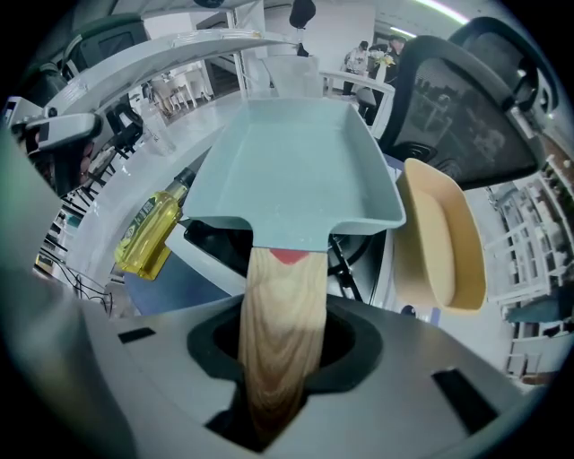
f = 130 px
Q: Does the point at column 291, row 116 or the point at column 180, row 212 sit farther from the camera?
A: point at column 180, row 212
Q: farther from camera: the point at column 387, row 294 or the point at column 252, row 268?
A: point at column 387, row 294
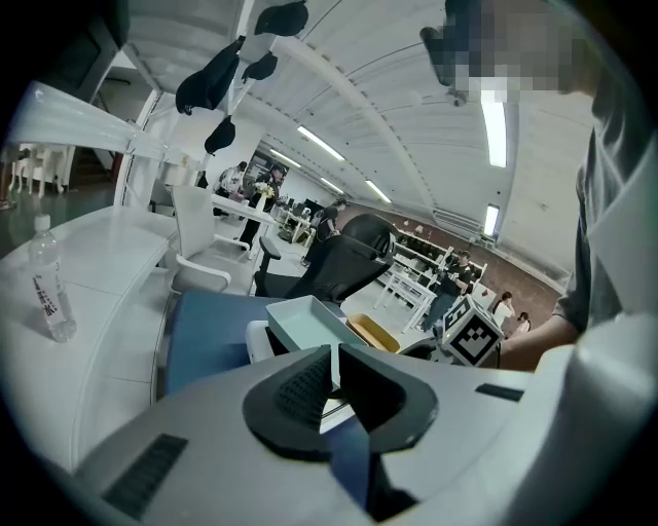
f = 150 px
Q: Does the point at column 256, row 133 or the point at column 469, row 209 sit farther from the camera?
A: point at column 256, row 133
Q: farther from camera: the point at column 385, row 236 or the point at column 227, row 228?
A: point at column 227, row 228
